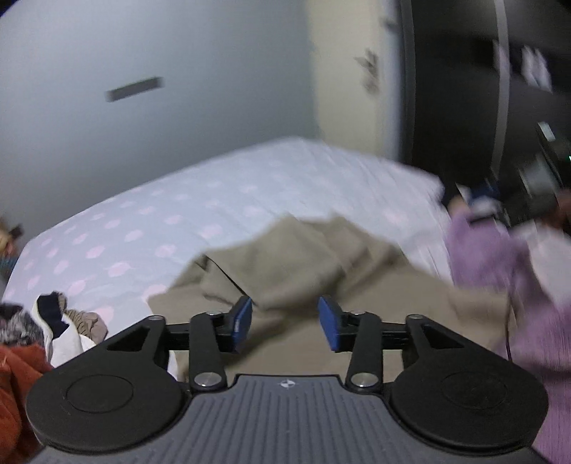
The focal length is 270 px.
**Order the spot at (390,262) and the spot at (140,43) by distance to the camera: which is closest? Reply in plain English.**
The spot at (390,262), by the look of it.

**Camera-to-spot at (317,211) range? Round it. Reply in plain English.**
It's roughly 32 in from the lens.

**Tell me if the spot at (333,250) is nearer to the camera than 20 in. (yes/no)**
no

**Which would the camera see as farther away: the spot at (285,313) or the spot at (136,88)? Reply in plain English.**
Farther: the spot at (136,88)

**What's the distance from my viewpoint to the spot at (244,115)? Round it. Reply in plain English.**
It's roughly 85 in from the lens.

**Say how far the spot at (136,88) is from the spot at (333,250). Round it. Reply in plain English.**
approx 76 in

